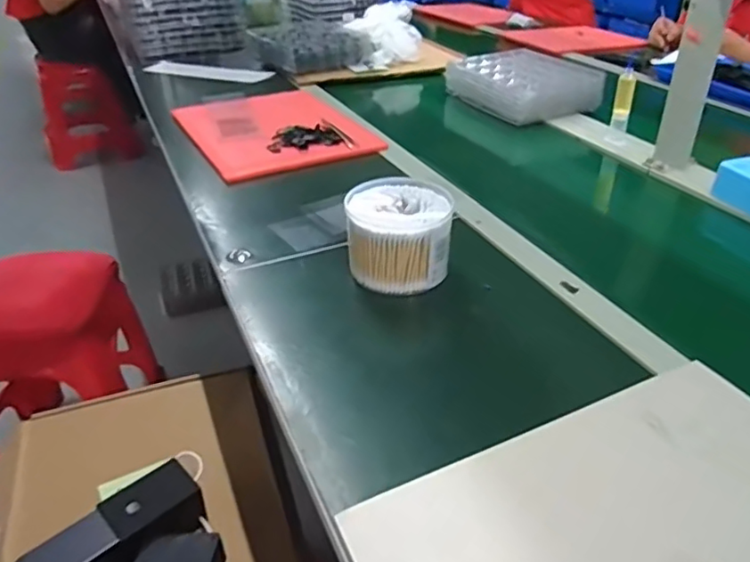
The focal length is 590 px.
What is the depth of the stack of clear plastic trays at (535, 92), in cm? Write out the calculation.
Edge pixels: (457, 97), (604, 72)
Physical size ~ 29.0 cm
Size in the image = sqrt((604 - 457)**2 + (97 - 72)**2) = 149 px
Depth = focal length * physical size / size in the image = 590 * 29.0 / 149 = 114.8 cm
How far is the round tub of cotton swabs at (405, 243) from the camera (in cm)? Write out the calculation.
Edge pixels: (398, 177), (398, 295)
Physical size ~ 12.4 cm
Size in the image = 295 - 177 = 118 px
Depth = focal length * physical size / size in the image = 590 * 12.4 / 118 = 62.0 cm
